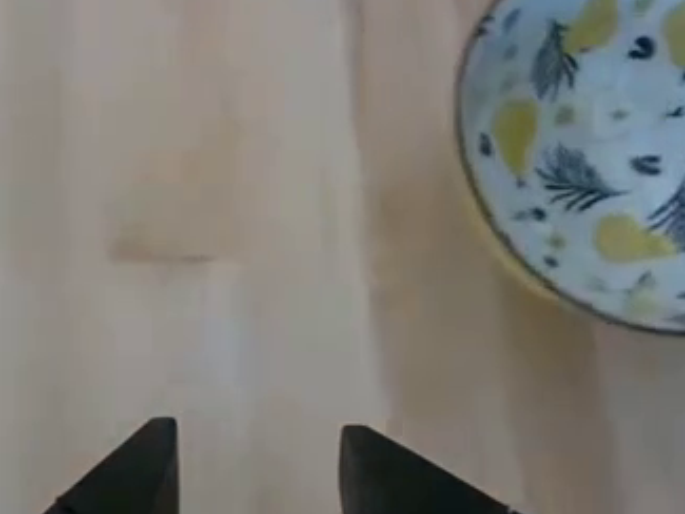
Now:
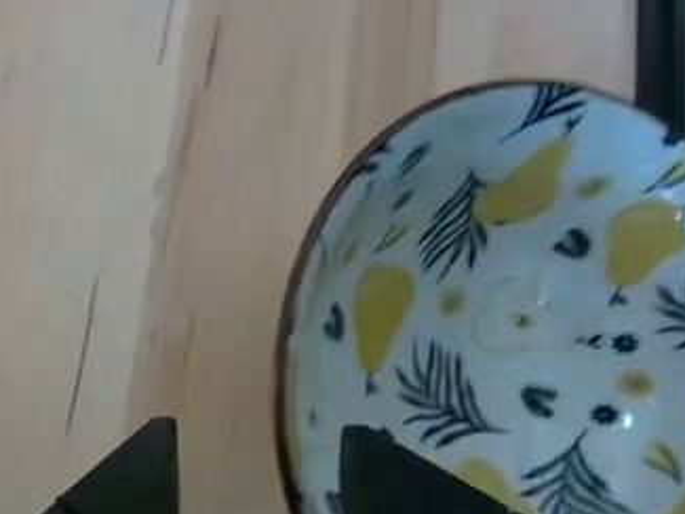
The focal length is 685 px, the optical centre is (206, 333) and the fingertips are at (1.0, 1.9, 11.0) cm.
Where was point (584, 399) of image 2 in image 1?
[681, 154]
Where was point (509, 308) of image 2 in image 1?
[607, 109]
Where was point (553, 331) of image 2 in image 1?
[645, 115]
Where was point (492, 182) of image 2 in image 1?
[569, 24]
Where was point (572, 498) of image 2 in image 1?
out of view
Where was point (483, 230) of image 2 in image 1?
[573, 59]
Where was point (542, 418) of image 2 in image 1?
[653, 176]
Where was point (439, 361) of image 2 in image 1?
[566, 157]
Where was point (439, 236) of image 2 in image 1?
[543, 72]
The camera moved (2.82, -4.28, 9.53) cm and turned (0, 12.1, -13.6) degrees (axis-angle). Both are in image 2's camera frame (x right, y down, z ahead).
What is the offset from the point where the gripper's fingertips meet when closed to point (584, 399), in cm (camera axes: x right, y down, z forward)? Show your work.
Match in image 1: (681, 154)
Lens distortion: small
Corrected for the turn = (681, 154) rotated by (0, -12.1, 13.6) degrees = (517, 262)
Parallax in y = 262 − 399 = -137 px
Pixels from centre = 262 − 333 = -71 px
Depth = (focal length × move down − pixels from centre × move ahead) ÷ parallax = (685 × (-4.28) − (-71) × 9.53) ÷ (-137) = (-2931.8 − (-676.63)) ÷ (-137) = -2255.17 ÷ (-137) = 16.5 cm
Right of the camera = (x − centre x) × depth ÷ focal length = (584 − 206) × 16.5 ÷ 685 = 9.1 cm
Down from the camera = (y − centre y) × depth ÷ focal length = (399 − 333) × 16.5 ÷ 685 = 1.6 cm
From the fingertips = (right, down, depth) − fingertips = (9.1, 1.6, 16.5) − (1.0, 1.9, 11.0) = (8.1, -0.3, 5.5) cm
If I closed now, would that point be between the fingertips? no
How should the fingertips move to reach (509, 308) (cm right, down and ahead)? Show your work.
Match in image 1: (607, 109)
Lens distortion: small
Corrected for the turn = (607, 109) rotated by (0, -12.1, 13.6) degrees = (469, 206)
Parallax in y = 206 − 308 = -102 px
Pixels from centre = 206 − 333 = -127 px
Depth = (focal length × move down − pixels from centre × move ahead) ÷ parallax = (685 × (-4.28) − (-127) × 9.53) ÷ (-102) = (-2931.8 − (-1210.31)) ÷ (-102) = -1721.49 ÷ (-102) = 16.9 cm
Right of the camera = (x − centre x) × depth ÷ focal length = (509 − 206) × 16.9 ÷ 685 = 7.5 cm
Down from the camera = (y − centre y) × depth ÷ focal length = (308 − 333) × 16.9 ÷ 685 = -0.6 cm
From the fingertips = (right, down, depth) − fingertips = (7.5, -0.6, 16.9) − (1.0, 1.9, 11.0) = (6.5, -2.5, 5.9) cm
If I closed now, would that point be between the fingertips? no
